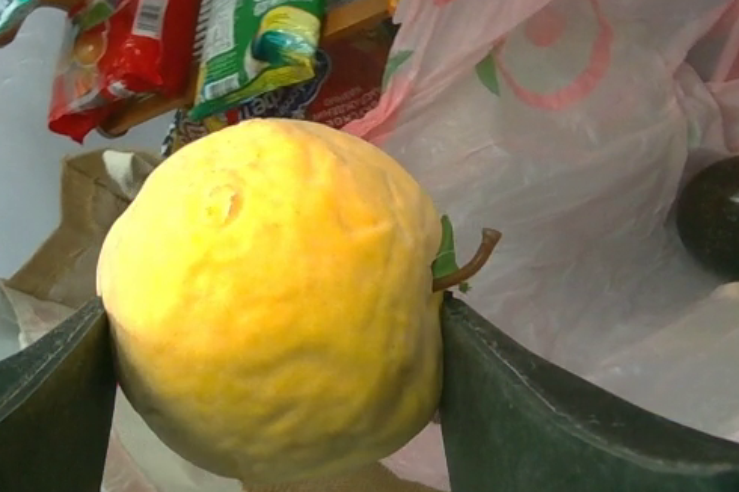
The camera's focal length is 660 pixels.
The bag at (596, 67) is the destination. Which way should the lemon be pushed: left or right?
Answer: Right
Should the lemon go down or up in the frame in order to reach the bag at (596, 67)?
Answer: Up
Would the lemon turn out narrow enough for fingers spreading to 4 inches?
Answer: Yes
